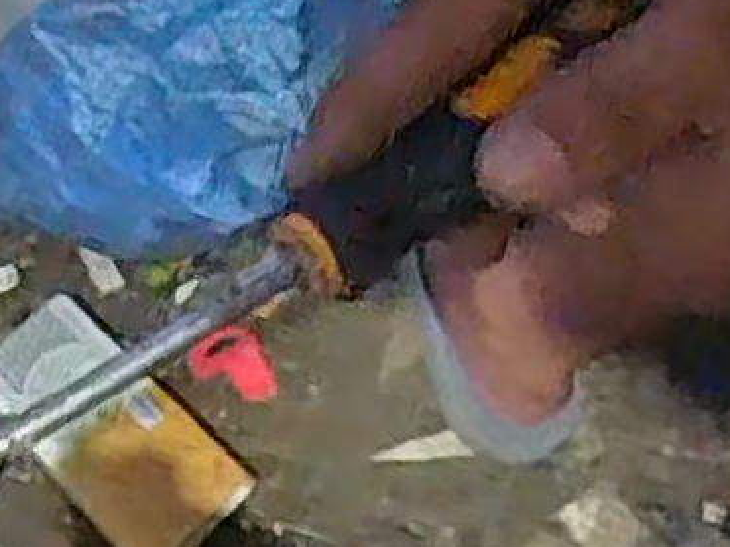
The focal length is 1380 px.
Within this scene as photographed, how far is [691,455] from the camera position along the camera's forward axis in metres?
0.853

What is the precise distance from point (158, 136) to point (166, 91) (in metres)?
0.026

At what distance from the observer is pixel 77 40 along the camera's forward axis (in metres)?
0.763

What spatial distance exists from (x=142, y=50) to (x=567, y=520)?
1.208ft

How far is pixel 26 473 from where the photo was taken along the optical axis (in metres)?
0.791

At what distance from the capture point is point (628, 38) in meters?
0.256

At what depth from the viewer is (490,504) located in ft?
2.748

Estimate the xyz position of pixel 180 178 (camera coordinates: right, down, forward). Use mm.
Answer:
(-104, -53, 766)

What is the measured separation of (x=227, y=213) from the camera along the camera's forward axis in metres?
0.759

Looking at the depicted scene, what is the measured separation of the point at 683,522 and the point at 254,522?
9.78 inches

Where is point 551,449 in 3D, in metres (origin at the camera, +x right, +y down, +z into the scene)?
(0.109, 0.104, 0.845)

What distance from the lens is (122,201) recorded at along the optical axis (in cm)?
77.5

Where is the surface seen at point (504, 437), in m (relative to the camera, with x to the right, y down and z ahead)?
(0.081, 0.096, 0.837)

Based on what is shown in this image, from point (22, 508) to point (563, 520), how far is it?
1.032ft

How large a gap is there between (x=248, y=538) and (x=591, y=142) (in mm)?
594

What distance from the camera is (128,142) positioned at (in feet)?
2.518

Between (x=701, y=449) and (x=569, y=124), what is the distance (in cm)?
63.3

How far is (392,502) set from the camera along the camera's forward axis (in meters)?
0.834
